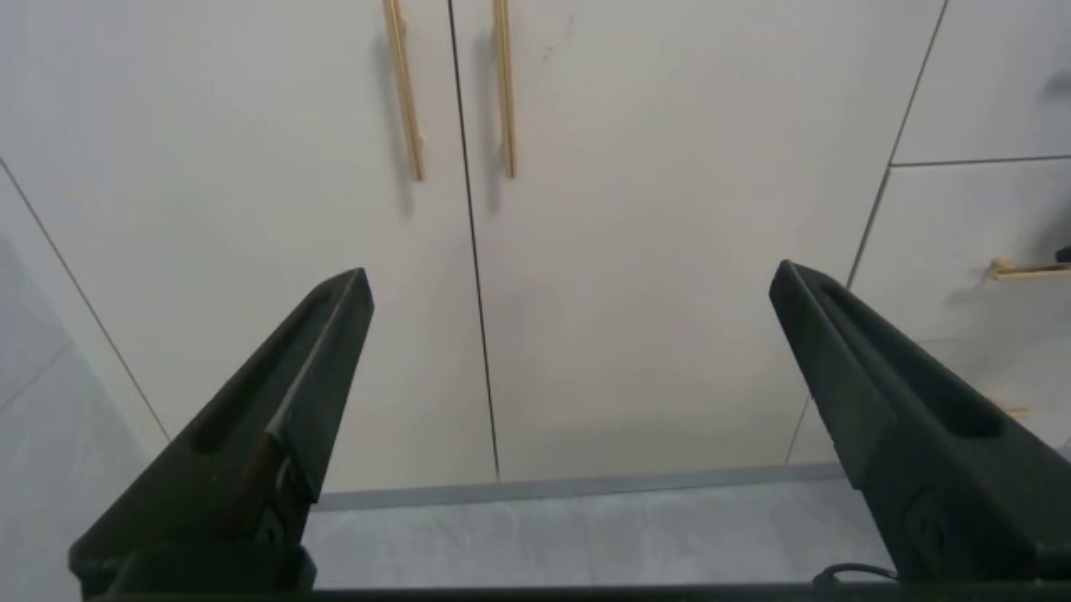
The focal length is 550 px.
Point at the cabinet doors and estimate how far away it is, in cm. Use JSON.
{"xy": [670, 253], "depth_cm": 55.6}
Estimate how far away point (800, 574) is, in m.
0.739
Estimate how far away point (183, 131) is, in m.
0.455
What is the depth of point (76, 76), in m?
0.426
